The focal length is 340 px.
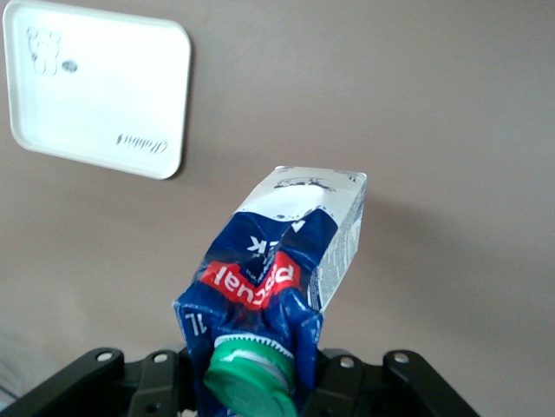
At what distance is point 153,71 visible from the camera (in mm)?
487

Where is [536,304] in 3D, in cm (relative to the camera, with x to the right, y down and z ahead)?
(35.0, 12.9, 45.3)

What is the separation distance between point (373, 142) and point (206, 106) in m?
0.241

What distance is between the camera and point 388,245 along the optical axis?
47.7 centimetres

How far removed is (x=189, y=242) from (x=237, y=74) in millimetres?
271

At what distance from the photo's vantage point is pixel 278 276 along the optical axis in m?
0.123

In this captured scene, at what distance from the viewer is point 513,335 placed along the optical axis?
47.1cm

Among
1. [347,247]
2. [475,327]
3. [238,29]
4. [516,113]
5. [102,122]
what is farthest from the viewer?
[102,122]

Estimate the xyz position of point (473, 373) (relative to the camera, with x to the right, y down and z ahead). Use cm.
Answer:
(29.2, 24.6, 49.9)

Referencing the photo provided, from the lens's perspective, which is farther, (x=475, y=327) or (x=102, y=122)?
(x=102, y=122)

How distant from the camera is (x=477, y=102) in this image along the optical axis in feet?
1.338

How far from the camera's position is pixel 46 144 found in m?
0.561

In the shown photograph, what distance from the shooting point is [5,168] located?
0.594 m

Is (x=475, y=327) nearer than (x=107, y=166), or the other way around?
(x=475, y=327)

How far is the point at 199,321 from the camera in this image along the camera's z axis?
114 mm

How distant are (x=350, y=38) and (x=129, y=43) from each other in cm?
31.6

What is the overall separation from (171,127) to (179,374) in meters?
0.456

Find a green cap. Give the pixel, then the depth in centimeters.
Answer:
[250, 372], 10.2 centimeters
